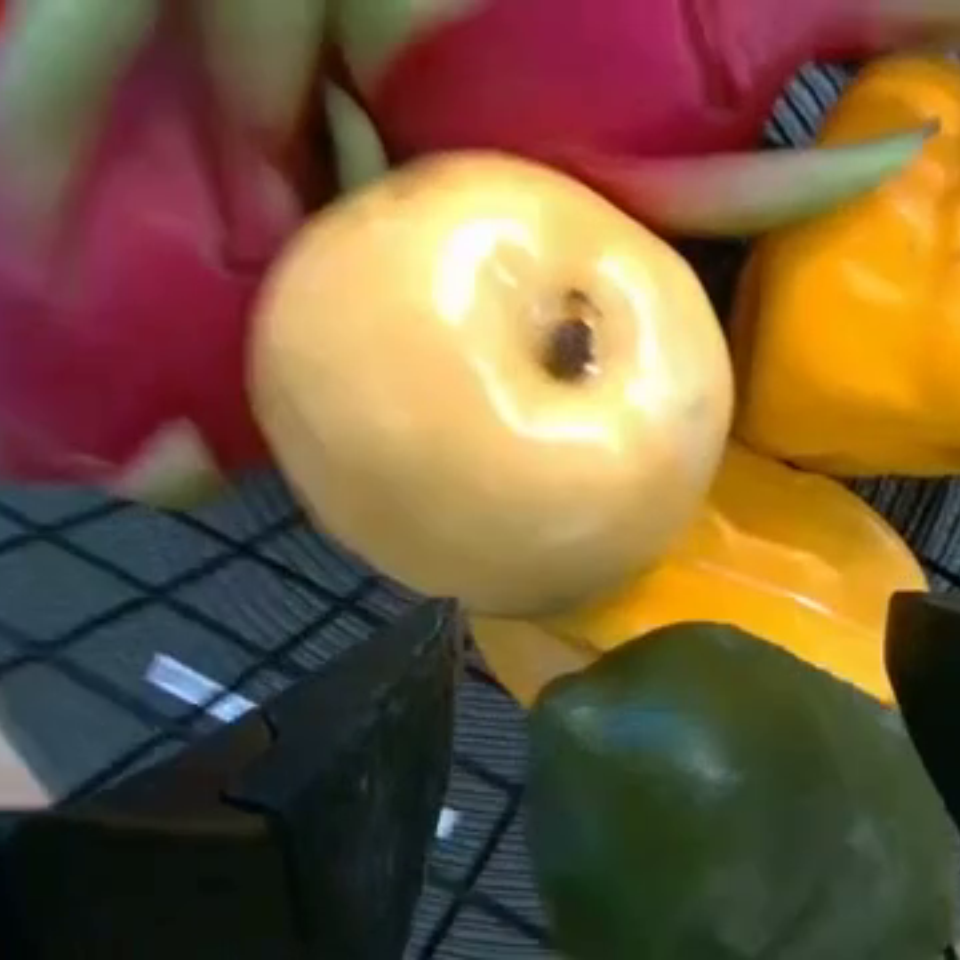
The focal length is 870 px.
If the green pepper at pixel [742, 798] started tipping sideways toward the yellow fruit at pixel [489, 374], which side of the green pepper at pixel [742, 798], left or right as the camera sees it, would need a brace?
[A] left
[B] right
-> A
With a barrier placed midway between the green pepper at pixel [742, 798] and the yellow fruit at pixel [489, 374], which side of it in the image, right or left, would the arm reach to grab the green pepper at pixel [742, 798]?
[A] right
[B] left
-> A
